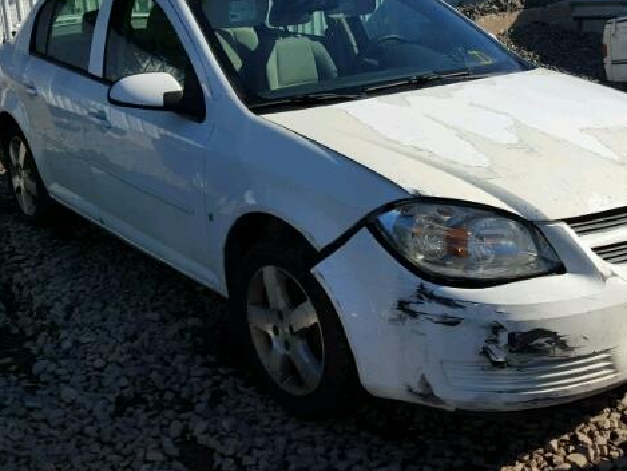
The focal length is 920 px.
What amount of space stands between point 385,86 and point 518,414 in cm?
146

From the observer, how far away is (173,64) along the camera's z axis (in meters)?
4.10

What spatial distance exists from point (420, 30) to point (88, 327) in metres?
2.15

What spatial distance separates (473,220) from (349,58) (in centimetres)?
147

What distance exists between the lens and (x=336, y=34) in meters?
4.24

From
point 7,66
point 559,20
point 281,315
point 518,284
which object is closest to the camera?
point 518,284

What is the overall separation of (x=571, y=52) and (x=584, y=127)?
8222mm

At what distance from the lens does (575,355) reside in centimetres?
287

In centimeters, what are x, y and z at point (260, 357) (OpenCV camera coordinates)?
(-21, 48, 367)

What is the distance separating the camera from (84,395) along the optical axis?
387 centimetres

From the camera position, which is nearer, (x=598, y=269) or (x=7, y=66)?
(x=598, y=269)

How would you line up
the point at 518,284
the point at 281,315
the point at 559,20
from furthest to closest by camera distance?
1. the point at 559,20
2. the point at 281,315
3. the point at 518,284

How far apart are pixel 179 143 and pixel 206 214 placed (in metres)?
0.34

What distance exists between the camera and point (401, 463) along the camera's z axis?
323 cm

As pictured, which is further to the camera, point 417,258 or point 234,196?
point 234,196

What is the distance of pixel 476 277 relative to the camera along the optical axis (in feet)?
9.43

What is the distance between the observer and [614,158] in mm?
3221

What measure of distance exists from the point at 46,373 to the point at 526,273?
2.25 metres

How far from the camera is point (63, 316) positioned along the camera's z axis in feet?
15.3

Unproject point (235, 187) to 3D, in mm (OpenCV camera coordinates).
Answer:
(-296, -182, 3536)

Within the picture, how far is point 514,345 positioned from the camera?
2822mm

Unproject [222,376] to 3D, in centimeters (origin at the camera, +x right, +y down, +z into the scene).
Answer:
(-38, 59, 392)
